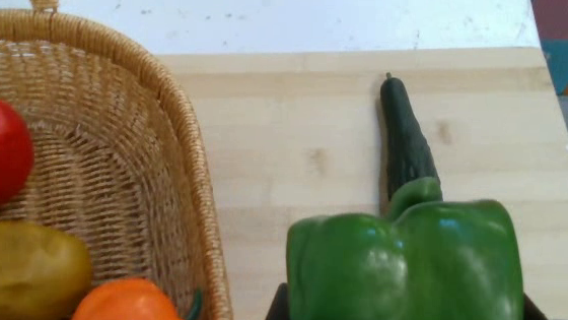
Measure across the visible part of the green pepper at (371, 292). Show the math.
Actual span: about 5.5 cm
Edges: (289, 295), (521, 288)
Apparent span = sqrt((521 - 289)^2 + (295 - 288)^2) = 232 px
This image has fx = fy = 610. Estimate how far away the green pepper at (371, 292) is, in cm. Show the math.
Distance = focal length * actual span / apparent span = 610 * 5.5 / 232 = 14.5 cm
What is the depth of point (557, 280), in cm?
40.7
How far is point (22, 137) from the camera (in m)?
0.39
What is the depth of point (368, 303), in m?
0.14
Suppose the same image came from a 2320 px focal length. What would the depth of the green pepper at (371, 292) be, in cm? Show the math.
Distance = focal length * actual span / apparent span = 2320 * 5.5 / 232 = 55.0 cm
